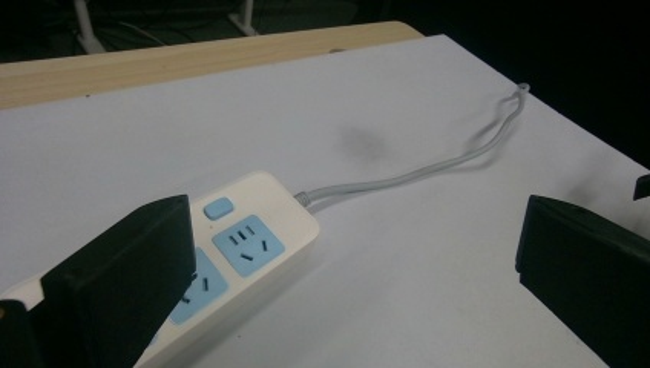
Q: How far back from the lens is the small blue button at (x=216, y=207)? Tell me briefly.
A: From the viewpoint of this photo, the small blue button at (x=216, y=207) is 0.220 meters away.
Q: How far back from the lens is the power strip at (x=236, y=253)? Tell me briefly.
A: From the viewpoint of this photo, the power strip at (x=236, y=253) is 0.204 meters away.
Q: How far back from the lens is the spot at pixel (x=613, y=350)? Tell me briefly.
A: From the viewpoint of this photo, the spot at pixel (x=613, y=350) is 0.063 meters away.
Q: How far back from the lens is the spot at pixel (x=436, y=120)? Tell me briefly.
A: From the viewpoint of this photo, the spot at pixel (x=436, y=120) is 0.420 meters away.
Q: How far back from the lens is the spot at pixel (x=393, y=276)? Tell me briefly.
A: From the viewpoint of this photo, the spot at pixel (x=393, y=276) is 0.258 meters away.
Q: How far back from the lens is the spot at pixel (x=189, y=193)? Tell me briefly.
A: From the viewpoint of this photo, the spot at pixel (x=189, y=193) is 0.257 meters away.
